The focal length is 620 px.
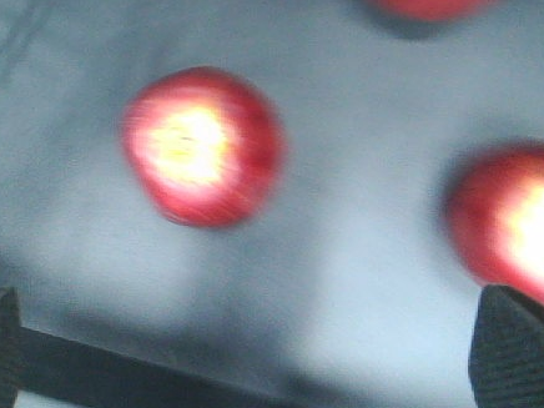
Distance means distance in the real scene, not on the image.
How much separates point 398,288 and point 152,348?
0.128 metres

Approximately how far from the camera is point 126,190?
31.8 cm

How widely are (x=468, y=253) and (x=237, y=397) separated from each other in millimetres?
131

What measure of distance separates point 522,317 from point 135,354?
0.815 ft

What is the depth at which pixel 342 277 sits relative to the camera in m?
0.314

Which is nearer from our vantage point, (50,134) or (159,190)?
(159,190)

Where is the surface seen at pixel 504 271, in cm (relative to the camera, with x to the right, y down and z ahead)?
(9.5, 2.7, 26.2)

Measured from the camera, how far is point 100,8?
315 millimetres

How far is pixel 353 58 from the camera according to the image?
1.016 feet

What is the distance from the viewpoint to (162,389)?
0.972 ft

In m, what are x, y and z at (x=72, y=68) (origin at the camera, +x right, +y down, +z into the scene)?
(-0.103, -0.071, 0.318)

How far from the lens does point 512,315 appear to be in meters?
0.109

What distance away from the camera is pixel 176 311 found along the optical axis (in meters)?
0.319

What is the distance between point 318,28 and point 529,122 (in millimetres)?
112

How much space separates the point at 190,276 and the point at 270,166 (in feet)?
0.300

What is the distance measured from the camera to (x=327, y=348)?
316 mm

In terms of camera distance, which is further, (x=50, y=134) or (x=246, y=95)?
(x=50, y=134)

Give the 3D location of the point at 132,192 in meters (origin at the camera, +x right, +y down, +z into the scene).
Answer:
(-0.072, -0.006, 0.318)

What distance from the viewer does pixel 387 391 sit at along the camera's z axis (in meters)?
0.316

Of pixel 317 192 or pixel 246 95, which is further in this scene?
pixel 317 192

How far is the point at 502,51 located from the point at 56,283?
9.95 inches
